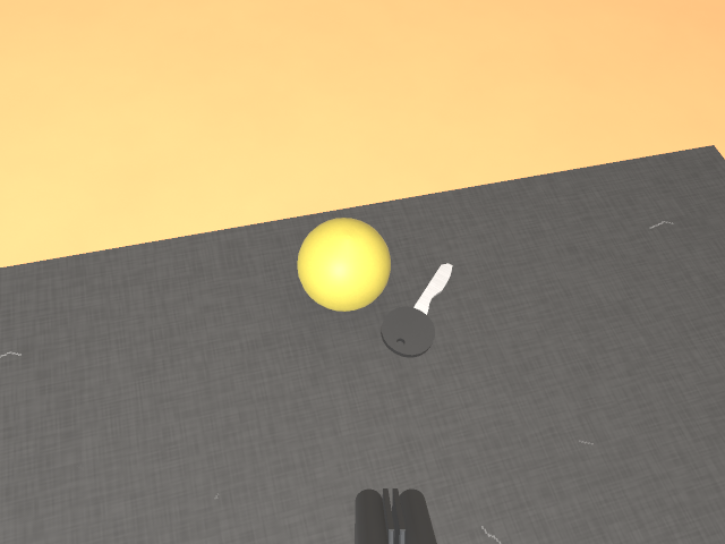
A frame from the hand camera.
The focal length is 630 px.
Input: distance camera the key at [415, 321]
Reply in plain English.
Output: It's about 298 millimeters away.
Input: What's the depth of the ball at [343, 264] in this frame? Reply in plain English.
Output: That's 268 millimeters.
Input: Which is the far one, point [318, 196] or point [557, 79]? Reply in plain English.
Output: The more distant is point [557, 79].
